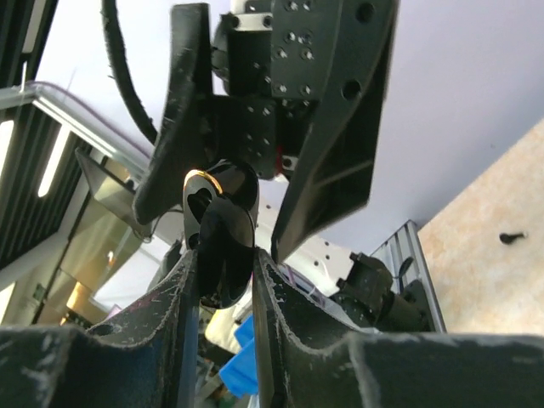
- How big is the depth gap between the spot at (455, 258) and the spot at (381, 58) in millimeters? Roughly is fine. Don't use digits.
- four hundred forty-eight millimetres
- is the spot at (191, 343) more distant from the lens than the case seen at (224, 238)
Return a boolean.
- false
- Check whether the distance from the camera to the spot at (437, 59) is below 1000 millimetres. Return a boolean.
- true
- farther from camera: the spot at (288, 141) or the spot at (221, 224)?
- the spot at (288, 141)
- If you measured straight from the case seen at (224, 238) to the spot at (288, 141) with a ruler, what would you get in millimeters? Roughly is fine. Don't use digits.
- one hundred six millimetres
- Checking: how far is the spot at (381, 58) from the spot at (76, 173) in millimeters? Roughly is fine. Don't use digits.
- four thousand five hundred ninety-eight millimetres
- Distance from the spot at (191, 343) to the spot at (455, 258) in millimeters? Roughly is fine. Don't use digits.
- six hundred three millimetres
